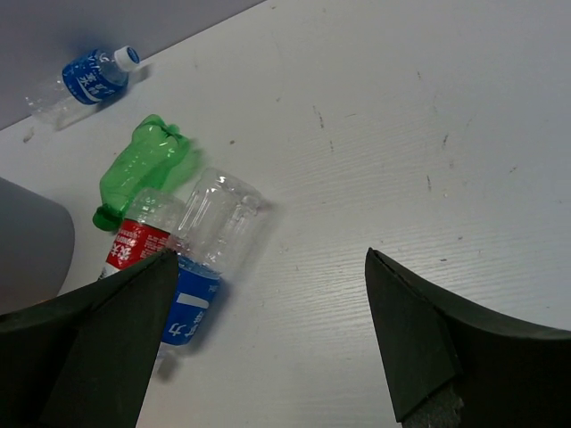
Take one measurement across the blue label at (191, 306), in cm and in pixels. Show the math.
Actual size ~ 7.0 cm
Edges: (183, 344), (199, 273)
Apparent size = sqrt((199 - 183)**2 + (344 - 273)**2) = 73 px
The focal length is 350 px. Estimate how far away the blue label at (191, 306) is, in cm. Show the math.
Depth = focal length * actual size / apparent size = 350 * 7.0 / 73 = 33.6 cm
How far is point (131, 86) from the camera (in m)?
0.548
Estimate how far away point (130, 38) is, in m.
0.525
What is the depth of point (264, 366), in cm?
31.1
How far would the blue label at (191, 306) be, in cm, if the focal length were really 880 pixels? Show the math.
Depth = focal length * actual size / apparent size = 880 * 7.0 / 73 = 84.4 cm
